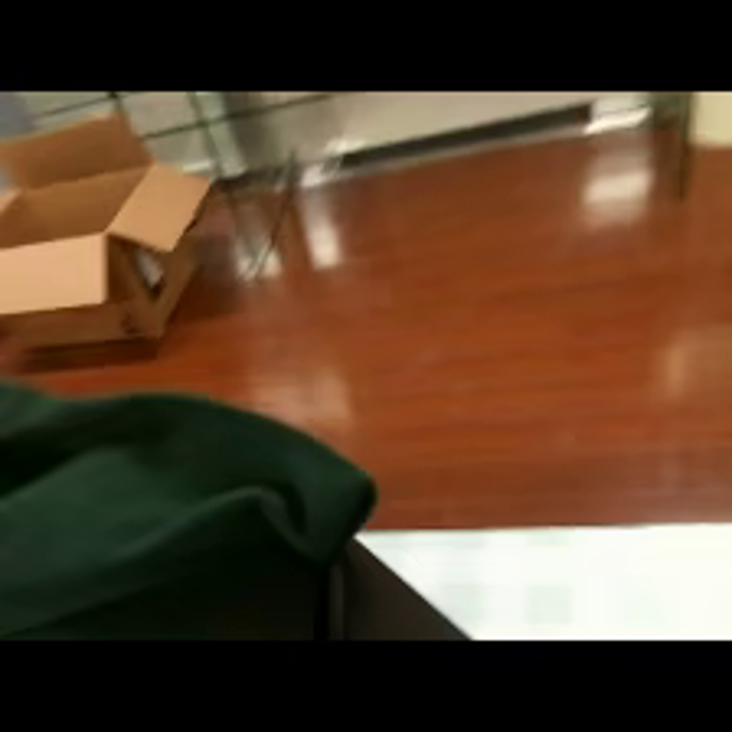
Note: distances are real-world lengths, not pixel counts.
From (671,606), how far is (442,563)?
0.197m

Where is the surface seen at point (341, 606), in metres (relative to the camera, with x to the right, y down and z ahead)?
(0.005, 0.043, 0.161)

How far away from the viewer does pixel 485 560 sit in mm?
705

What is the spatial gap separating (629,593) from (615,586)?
12mm

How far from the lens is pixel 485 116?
245.1 cm

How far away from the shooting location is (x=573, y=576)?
67.0 cm

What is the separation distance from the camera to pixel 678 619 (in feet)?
2.035

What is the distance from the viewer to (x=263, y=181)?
2544 mm

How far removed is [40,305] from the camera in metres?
1.850

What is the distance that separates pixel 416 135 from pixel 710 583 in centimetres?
213.8

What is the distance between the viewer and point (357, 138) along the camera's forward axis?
2.510 m

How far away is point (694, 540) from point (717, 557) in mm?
23

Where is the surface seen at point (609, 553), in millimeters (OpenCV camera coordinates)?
(263, 133, 676)

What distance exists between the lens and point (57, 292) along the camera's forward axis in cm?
184.0

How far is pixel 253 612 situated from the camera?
0.461ft

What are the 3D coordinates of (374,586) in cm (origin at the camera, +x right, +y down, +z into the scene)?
(1.2, 3.8, 15.6)

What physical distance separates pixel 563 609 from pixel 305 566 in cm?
55.2
